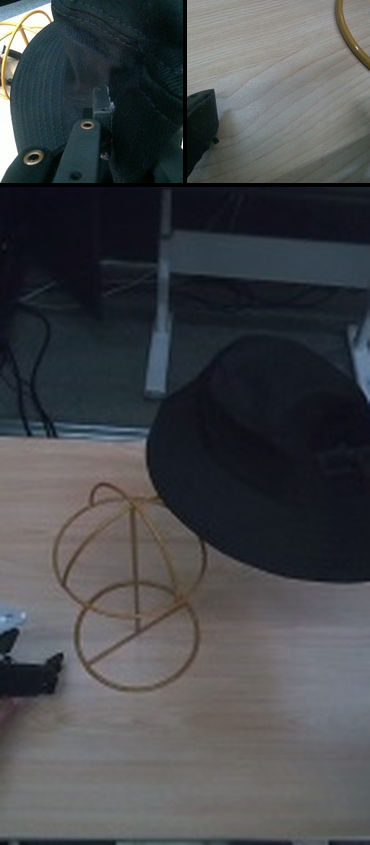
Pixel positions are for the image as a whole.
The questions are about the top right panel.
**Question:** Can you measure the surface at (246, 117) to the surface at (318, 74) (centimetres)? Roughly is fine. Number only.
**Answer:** 5

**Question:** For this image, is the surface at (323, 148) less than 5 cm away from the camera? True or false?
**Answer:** False.

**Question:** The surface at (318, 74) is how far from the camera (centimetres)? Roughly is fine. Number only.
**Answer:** 10

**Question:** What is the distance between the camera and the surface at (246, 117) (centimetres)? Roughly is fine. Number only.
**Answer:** 9

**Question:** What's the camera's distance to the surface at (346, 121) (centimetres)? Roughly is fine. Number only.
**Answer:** 9

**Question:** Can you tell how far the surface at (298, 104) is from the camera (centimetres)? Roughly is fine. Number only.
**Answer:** 9

